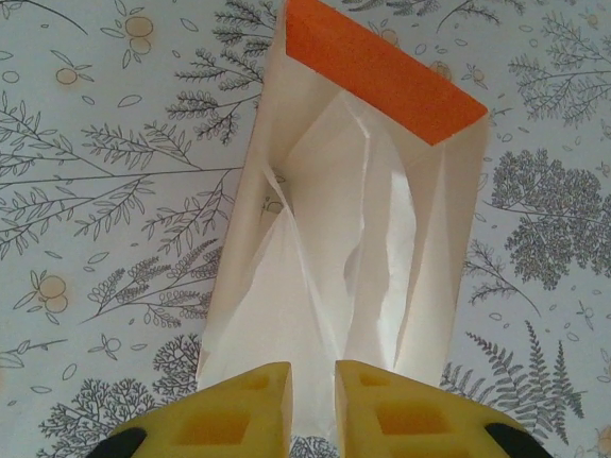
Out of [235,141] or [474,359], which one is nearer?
[235,141]

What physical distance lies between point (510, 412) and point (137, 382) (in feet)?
0.680

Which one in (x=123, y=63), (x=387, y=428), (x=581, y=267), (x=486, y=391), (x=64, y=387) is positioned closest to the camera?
(x=387, y=428)

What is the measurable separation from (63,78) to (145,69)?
0.037 metres

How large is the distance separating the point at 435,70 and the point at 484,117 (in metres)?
0.182

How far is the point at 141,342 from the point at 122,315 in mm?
15

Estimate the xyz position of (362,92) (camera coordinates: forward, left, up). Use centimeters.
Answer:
(10.0, -1.4, 3.3)

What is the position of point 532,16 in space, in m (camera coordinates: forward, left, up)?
(0.281, -0.158, 0.148)

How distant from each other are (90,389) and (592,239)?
308mm

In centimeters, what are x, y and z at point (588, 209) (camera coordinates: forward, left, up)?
(27.6, -19.1, 1.3)

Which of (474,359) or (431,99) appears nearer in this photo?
(431,99)

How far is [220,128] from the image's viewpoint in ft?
0.693

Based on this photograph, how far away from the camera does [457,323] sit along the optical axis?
238 mm

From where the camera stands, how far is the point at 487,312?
244 mm

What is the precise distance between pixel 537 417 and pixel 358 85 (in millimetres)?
244

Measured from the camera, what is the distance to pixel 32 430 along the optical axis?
17.5 cm

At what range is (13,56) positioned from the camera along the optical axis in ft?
0.616

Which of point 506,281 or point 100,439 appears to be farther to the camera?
point 506,281

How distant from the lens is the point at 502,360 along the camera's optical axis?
9.60 inches

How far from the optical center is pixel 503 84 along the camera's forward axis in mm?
267

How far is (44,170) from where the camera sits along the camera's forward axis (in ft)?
0.612

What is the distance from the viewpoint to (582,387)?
0.848ft

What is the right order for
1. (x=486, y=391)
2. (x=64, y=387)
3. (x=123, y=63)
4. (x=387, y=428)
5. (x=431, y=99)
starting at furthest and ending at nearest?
(x=486, y=391) > (x=123, y=63) > (x=64, y=387) > (x=431, y=99) > (x=387, y=428)
